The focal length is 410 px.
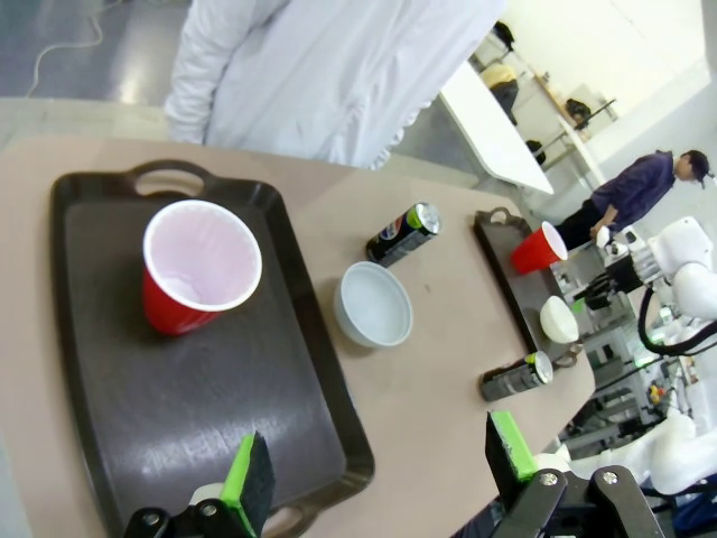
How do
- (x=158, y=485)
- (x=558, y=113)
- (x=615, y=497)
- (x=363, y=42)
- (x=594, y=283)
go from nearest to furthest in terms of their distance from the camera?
(x=615, y=497) < (x=158, y=485) < (x=363, y=42) < (x=594, y=283) < (x=558, y=113)

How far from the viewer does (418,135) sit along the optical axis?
9.392ft

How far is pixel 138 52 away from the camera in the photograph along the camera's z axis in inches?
64.07

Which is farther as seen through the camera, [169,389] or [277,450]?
[277,450]

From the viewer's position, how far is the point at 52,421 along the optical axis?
25.6cm

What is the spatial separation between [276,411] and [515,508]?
0.346 metres

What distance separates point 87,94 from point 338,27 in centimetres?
151.1

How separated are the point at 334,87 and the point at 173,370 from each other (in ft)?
1.456

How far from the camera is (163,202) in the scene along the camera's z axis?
42.3 centimetres

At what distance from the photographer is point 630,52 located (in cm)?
302.8

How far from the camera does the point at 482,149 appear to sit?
4.175 ft

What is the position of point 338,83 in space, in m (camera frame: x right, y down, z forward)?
(-0.028, -0.282, 0.553)

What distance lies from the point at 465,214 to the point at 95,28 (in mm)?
2046

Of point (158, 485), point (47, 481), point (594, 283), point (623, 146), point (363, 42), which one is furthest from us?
point (623, 146)

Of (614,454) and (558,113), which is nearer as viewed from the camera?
(614,454)

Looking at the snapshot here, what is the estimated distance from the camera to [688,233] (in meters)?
0.618

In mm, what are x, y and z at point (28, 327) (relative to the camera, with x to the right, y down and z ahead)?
(-292, 47, 273)

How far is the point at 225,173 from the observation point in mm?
502

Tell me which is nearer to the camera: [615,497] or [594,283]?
[615,497]

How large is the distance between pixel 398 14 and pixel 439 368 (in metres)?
0.516

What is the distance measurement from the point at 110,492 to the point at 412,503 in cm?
34.8

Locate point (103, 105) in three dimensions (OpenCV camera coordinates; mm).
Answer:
(-1091, -726, 1397)

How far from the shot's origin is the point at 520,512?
0.280 ft
